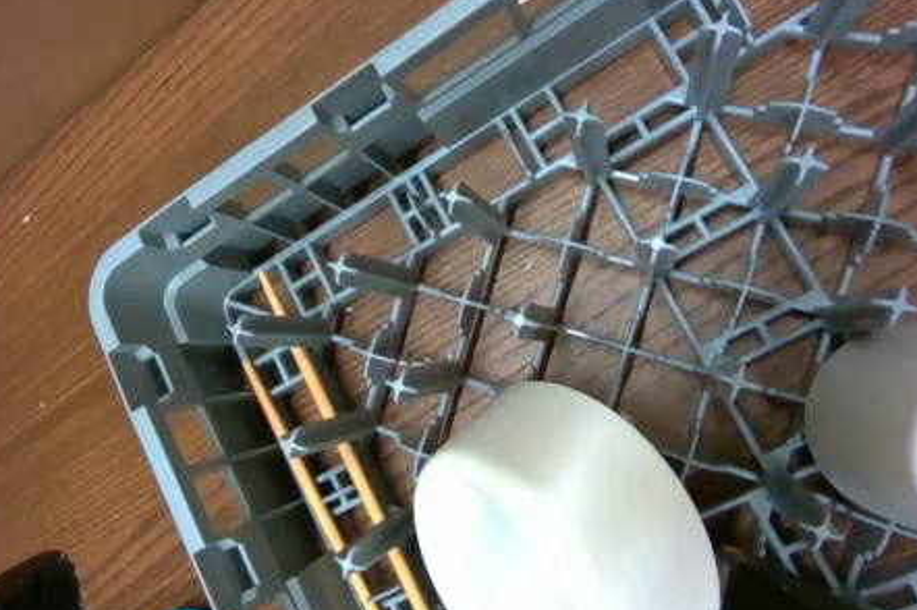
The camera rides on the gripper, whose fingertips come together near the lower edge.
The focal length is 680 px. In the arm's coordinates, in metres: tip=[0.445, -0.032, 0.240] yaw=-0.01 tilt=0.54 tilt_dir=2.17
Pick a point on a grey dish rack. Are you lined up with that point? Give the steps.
Grey dish rack: pixel (351, 210)
Where the gripper would land: (531, 454)
Offset right in the image: about -0.105 m
Offset up in the image: about 0.105 m
Image right, in the arm's axes = (cos(yaw), sin(yaw)) = (cos(-0.01), sin(-0.01)) = (1.000, -0.010)
Image up, in the arm's axes = (-sin(yaw), cos(yaw)) = (0.010, 1.000)
Move = offset right * image right + offset up * image up = -0.105 * (1.000, -0.010) + 0.105 * (0.010, 1.000) = (-0.104, 0.106) m
Goal = tip + move = (0.445, -0.032) + (-0.104, 0.106) = (0.341, 0.074) m
Distance to move = sqrt((-0.104)^2 + 0.106^2) = 0.148 m
Lined up (within 0.02 m)? 0.148 >= 0.02, so no
